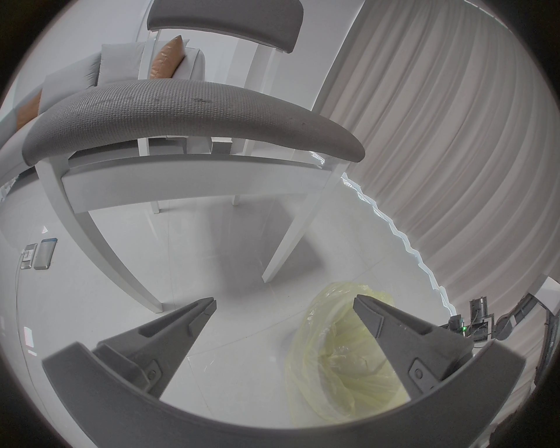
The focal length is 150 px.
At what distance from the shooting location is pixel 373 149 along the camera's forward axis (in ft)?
3.815

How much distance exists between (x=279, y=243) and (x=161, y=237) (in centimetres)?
43.6

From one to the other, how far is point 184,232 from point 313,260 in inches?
19.91

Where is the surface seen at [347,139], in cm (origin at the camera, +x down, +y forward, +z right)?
(-9.8, 14.9, 7.6)

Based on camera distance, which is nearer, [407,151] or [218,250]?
[218,250]

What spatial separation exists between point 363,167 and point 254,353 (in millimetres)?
1576

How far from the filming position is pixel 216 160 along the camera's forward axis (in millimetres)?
123

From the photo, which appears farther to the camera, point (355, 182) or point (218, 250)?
point (355, 182)

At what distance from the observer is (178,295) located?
34.6 cm

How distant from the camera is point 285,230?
661 mm

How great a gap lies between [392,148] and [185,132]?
1505 millimetres

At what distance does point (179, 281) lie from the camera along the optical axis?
1.214 ft

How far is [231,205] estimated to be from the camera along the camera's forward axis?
2.137 ft

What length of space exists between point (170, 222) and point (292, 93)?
1.815 metres

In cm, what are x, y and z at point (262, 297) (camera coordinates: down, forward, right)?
(21.8, 42.9, -5.5)

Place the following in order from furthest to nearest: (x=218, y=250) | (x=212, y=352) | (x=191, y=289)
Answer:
(x=218, y=250) > (x=191, y=289) > (x=212, y=352)

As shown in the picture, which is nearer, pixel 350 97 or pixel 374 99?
pixel 374 99

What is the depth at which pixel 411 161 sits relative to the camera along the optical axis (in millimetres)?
915

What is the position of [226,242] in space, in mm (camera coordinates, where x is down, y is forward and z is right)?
(60, 518, -191)

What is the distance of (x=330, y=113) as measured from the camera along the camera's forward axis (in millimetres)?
1428

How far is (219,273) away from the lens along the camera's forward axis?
435 mm

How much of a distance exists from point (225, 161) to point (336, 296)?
0.271 metres

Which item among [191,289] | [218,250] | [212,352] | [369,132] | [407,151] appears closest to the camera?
[212,352]
